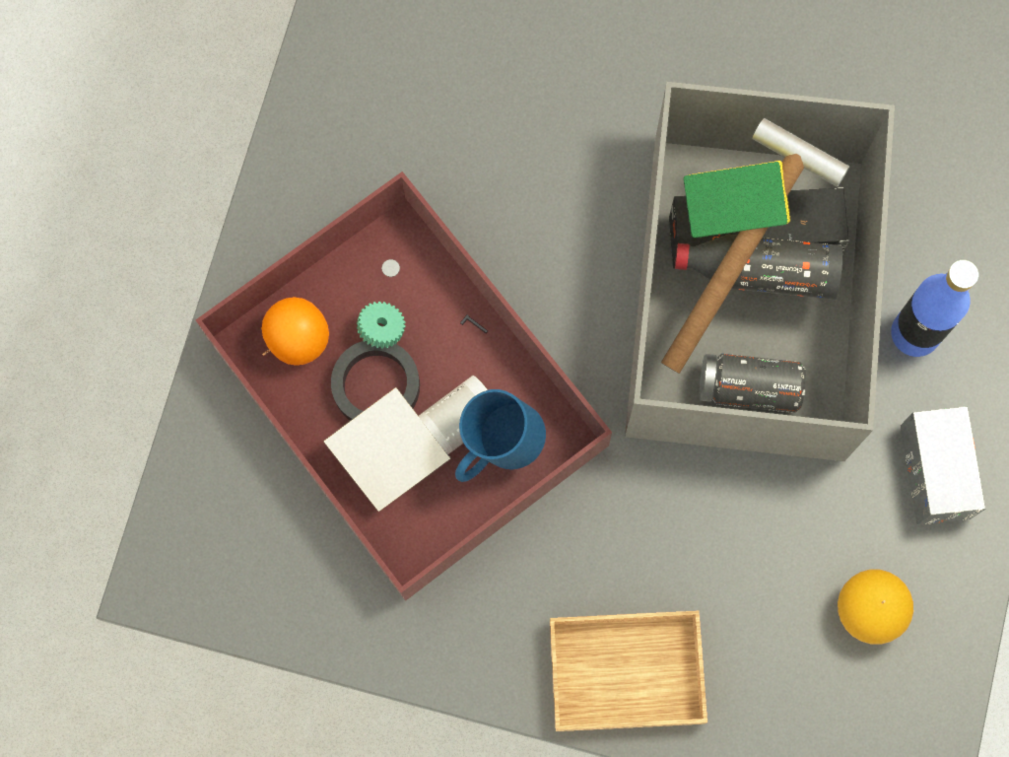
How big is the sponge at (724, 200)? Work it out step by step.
Actual size ≈ 10.9 cm
Edge pixels: (688, 206), (784, 192)
Apparent size = √((784 − 688)² + (206 − 192)²) = 97 px
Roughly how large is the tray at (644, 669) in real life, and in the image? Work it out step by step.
Actual size ≈ 17.1 cm
Edge pixels: (553, 674), (702, 667)
Apparent size = √((702 − 553)² + (674 − 667)²) = 149 px
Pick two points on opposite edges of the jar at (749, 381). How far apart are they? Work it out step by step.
Actual size ≈ 11.9 cm
Edge pixels: (701, 376), (804, 388)
Apparent size = √((804 − 701)² + (388 − 376)²) = 104 px
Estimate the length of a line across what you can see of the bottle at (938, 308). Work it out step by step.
Actual size ≈ 5.8 cm
Edge pixels: (916, 290), (956, 324)
Apparent size = √((956 − 916)² + (324 − 290)²) = 52 px
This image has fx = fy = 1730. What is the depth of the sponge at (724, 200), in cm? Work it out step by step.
Distance from the camera = focal length × actual size ÷ apparent size = 1730 × 10.9 ÷ 97 = 194.4 cm
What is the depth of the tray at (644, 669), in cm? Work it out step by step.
Distance from the camera = focal length × actual size ÷ apparent size = 1730 × 17.1 ÷ 149 = 198.5 cm
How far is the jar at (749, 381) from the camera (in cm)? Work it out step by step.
Distance from the camera = focal length × actual size ÷ apparent size = 1730 × 11.9 ÷ 104 = 198.0 cm
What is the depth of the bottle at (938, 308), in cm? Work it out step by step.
Distance from the camera = focal length × actual size ÷ apparent size = 1730 × 5.8 ÷ 52 = 193.0 cm
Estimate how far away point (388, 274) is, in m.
2.094
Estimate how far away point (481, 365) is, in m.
2.067
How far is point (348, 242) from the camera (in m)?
2.106
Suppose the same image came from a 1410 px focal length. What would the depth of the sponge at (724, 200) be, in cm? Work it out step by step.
Distance from the camera = focal length × actual size ÷ apparent size = 1410 × 10.9 ÷ 97 = 158.4 cm
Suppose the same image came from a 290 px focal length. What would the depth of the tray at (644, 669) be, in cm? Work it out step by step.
Distance from the camera = focal length × actual size ÷ apparent size = 290 × 17.1 ÷ 149 = 33.3 cm
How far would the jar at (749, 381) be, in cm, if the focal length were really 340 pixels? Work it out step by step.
Distance from the camera = focal length × actual size ÷ apparent size = 340 × 11.9 ÷ 104 = 38.9 cm
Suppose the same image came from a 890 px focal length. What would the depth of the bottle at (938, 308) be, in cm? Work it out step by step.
Distance from the camera = focal length × actual size ÷ apparent size = 890 × 5.8 ÷ 52 = 99.3 cm
